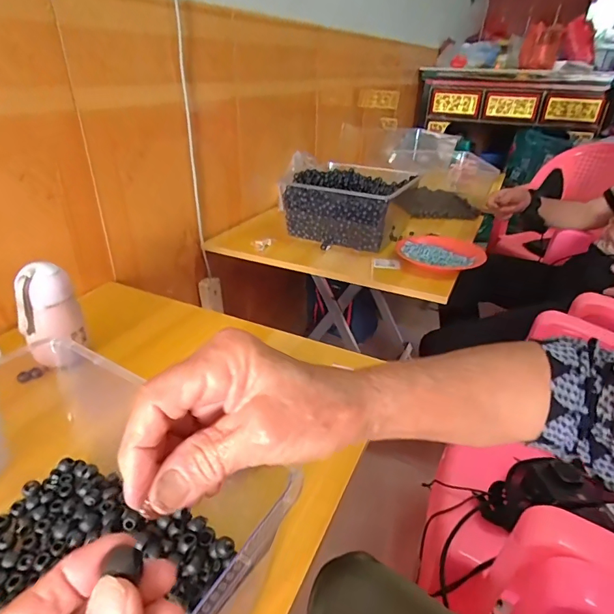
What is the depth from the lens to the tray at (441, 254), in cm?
97.7
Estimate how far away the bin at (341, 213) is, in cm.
112.6
